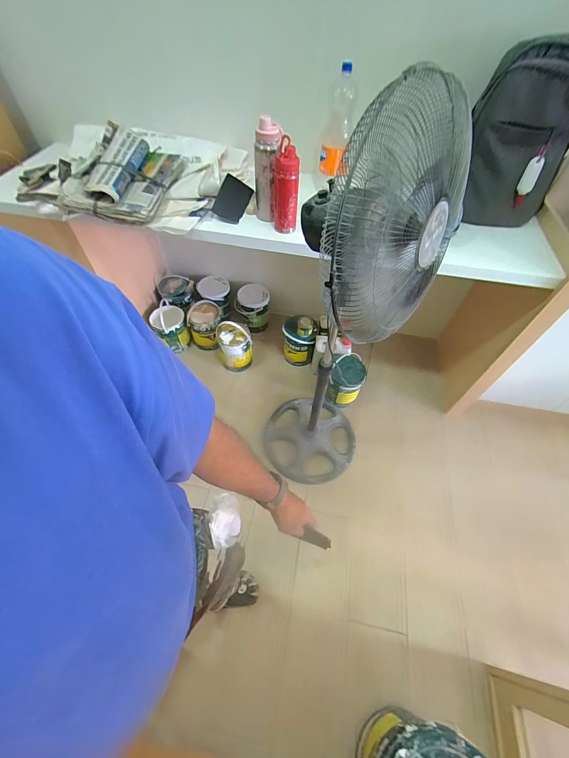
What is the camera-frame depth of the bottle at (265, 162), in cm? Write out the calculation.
Edges: (269, 116), (258, 219)
Actual span parallel to the image plane ≈ 31.4 cm
Span in pixels = √((269 − 258)² + (219 − 116)²) = 104 px
Focal length ≈ 310 px
Depth = focal length × actual span ÷ span in pixels = 310 × 31.4 ÷ 104 = 93.6 cm
